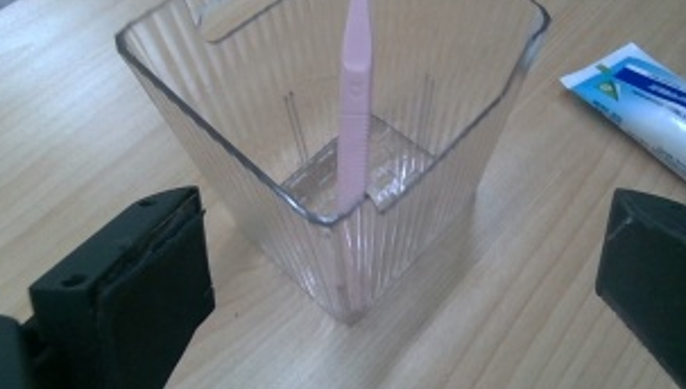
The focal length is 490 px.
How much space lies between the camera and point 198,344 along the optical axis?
21.7 cm

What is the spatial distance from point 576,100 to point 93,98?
0.918ft

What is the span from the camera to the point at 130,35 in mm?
154

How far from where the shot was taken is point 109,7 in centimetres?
34.3

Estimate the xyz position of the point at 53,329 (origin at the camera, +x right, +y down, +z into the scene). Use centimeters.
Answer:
(-3.9, 1.8, 6.8)

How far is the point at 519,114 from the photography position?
27.3 centimetres

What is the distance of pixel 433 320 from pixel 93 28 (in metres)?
0.284

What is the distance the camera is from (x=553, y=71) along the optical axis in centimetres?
28.9

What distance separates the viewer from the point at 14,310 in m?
0.231

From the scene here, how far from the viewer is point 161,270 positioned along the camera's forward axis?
8.2 cm

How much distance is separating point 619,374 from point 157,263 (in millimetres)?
198

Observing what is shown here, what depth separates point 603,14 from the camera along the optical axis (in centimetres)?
31.3

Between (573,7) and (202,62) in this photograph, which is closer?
(202,62)

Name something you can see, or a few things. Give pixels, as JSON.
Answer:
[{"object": "clear ribbed plastic square cup", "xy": [299, 134]}]

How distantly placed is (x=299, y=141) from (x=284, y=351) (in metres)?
0.103

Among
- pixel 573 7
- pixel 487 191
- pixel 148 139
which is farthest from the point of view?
pixel 573 7

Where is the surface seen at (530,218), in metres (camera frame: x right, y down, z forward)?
(0.094, 0.012, 0.239)

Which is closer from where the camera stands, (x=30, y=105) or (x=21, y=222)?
(x=21, y=222)
